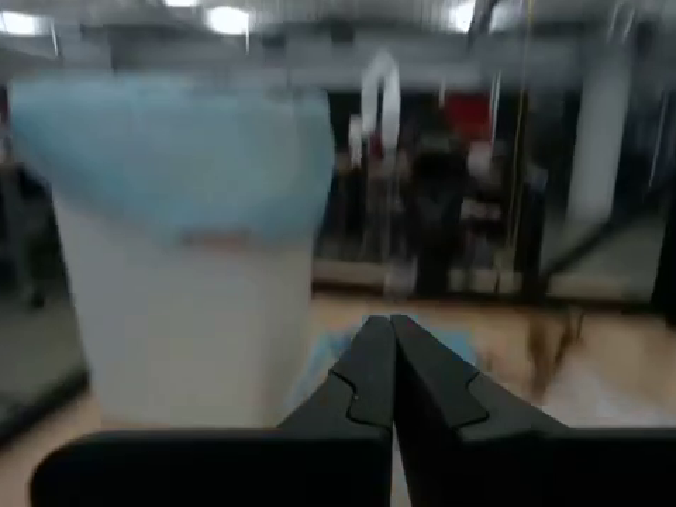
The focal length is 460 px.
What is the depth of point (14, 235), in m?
3.133
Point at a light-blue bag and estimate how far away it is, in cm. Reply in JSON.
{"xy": [189, 157], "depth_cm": 32.5}
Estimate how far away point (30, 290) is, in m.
3.115
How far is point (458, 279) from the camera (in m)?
0.772
